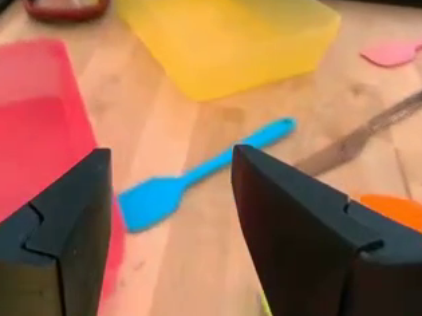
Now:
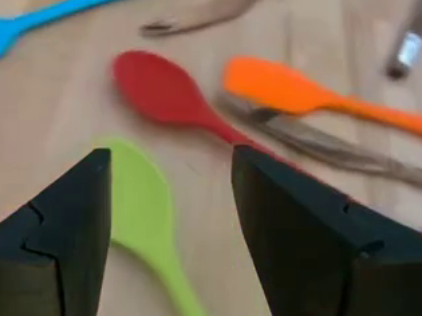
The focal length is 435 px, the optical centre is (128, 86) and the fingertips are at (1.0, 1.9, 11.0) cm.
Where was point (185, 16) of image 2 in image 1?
[312, 162]
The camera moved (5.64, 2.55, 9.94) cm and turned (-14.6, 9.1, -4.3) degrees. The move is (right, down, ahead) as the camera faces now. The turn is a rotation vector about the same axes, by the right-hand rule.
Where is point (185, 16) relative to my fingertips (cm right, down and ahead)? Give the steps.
In image 1: (312, 162)
Lens distortion: small
Without the rotation = (312, 162) rotated by (14.6, -9.1, 4.3) degrees = (231, 59)
Shift in x = 231 − 185 = 46 px
Pixels from centre = 231 − 128 = 103 px
Depth = (focal length × move right − pixels from centre × move ahead) ÷ shift = (435 × 5.64 − 103 × 9.94) ÷ 46 = (2453.4 − 1023.82) ÷ 46 = 1429.58 ÷ 46 = 31.1 cm
Right of the camera = (x − centre x) × depth ÷ focal length = (185 − 128) × 31.1 ÷ 435 = 4.1 cm
Down from the camera = (y − centre y) × depth ÷ focal length = (16 − 86) × 31.1 ÷ 435 = -5.0 cm
From the fingertips = (right, down, depth) − fingertips = (4.1, -5.0, 31.1) − (1.0, 1.9, 11.0) = (3.1, -6.9, 20.1) cm
Would closing now pinch that exact spot? no
